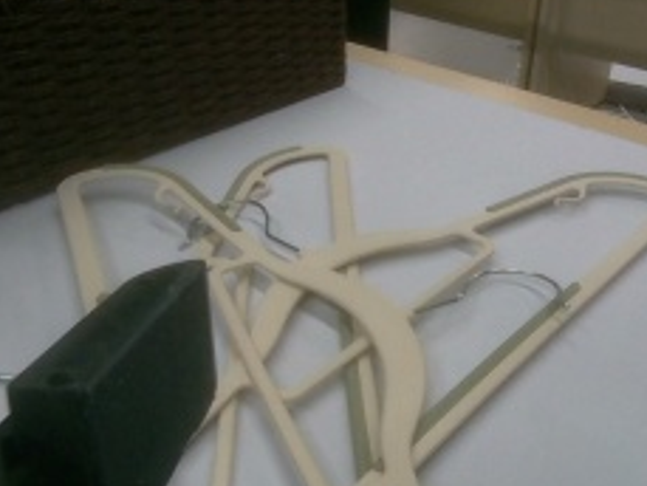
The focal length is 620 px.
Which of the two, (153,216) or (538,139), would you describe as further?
(538,139)

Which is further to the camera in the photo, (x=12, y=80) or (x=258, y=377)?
(x=12, y=80)

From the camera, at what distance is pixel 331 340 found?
28.6 cm

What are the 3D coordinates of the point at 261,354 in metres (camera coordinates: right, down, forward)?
(-0.027, 0.049, 0.275)

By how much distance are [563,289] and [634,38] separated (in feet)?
5.126

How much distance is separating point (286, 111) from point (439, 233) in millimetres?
224

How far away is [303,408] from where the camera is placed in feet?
0.831

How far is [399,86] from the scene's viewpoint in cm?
55.8

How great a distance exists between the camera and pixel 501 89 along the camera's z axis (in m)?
0.608

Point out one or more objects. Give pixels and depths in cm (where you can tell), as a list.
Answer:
- basket [77, 40]: 39.1 cm
- hangers [360, 295]

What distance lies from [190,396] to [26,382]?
2.9 centimetres

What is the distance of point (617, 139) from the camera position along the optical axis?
452 mm

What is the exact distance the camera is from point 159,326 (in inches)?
3.22

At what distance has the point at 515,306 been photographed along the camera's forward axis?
11.68 inches

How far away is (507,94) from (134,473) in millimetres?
581

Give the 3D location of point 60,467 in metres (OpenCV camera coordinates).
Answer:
(-0.027, 0.024, 0.067)

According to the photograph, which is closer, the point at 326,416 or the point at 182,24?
the point at 326,416

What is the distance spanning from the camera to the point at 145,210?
0.392 meters
